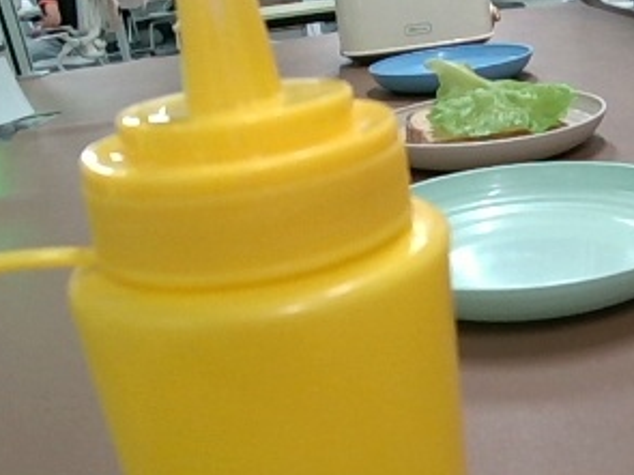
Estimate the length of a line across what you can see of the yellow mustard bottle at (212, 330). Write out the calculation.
Physical span ≈ 5.3 cm
Endpoints: (83, 341), (452, 310)
Apparent span = √((452 - 83)² + (341 - 310)²) = 370 px
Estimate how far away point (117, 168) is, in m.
0.107
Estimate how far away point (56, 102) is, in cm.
124.7
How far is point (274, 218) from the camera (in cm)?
10.5
